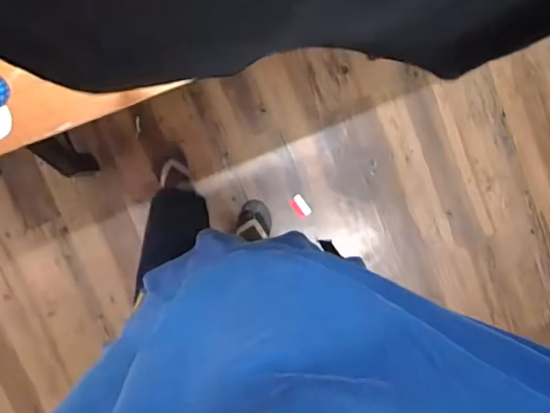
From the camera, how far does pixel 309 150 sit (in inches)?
64.19

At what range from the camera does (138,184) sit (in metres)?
1.579

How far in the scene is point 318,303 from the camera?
0.447 meters

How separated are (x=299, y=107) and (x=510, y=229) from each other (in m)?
0.917

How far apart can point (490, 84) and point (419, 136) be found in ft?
1.073

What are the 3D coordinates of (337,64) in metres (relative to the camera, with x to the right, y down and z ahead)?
(0.209, -0.474, 1.601)

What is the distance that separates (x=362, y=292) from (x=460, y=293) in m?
1.448

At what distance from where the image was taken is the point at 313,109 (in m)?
1.631

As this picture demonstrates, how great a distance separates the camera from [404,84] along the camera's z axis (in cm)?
165.0

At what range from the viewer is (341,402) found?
1.095ft

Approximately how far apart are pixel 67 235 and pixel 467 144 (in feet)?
4.584

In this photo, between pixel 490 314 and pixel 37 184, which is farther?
pixel 490 314

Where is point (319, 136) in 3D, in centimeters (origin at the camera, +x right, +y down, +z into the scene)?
(15.3, -24.1, 164.1)

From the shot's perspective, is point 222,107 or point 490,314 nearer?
point 222,107

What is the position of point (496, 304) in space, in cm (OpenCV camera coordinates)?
(83.8, 37.1, 178.3)

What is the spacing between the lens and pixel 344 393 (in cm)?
34.3

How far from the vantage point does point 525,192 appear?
5.740 feet

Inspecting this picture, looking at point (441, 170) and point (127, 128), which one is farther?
point (441, 170)

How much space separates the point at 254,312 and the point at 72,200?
126.0cm

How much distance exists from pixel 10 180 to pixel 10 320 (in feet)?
1.430

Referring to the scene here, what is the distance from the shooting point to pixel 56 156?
1.287 m
